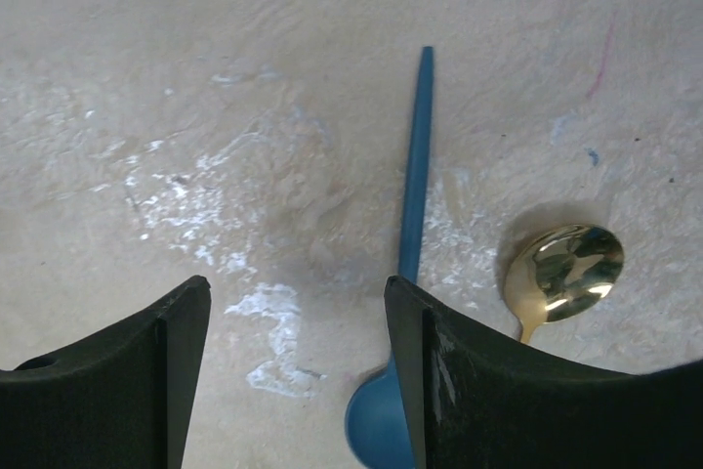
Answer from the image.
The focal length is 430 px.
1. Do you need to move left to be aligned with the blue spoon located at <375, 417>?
No.
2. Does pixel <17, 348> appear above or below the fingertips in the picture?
Below.
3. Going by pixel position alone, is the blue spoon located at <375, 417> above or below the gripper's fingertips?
Below.
